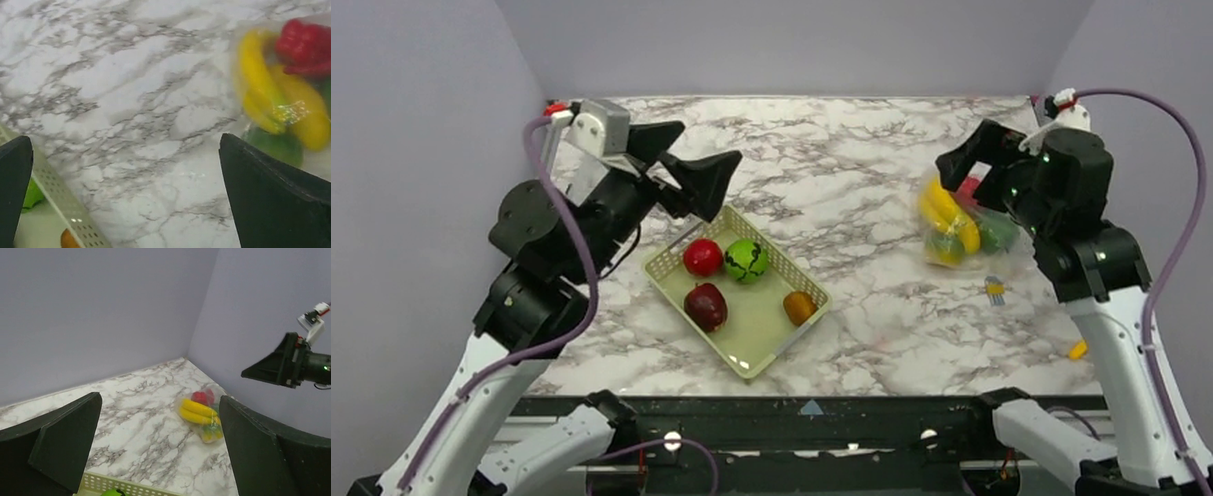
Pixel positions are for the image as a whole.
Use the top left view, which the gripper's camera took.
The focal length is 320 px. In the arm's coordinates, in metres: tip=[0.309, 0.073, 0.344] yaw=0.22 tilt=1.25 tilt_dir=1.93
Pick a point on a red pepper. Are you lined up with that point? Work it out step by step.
Red pepper: pixel (310, 42)
Where the gripper would land if lowered vertically: (231, 188)
Error right in the image ≈ 0.120 m
Error up in the image ≈ 0.151 m
Image right, in the arm's axes = (cos(yaw), sin(yaw)) = (cos(0.22), sin(0.22)) = (0.976, 0.218)
Image up, in the arm's axes = (-sin(yaw), cos(yaw)) = (-0.218, 0.976)
Move = error right × image right + error up × image up = 0.120 × (0.976, 0.218) + 0.151 × (-0.218, 0.976) = (0.084, 0.174) m
Target = tip + move = (0.309, 0.073) + (0.084, 0.174) = (0.393, 0.247) m
Distance to move = √(0.084² + 0.174²) = 0.193 m
Lined up (within 0.02 m)? 0.193 ≥ 0.02, so no
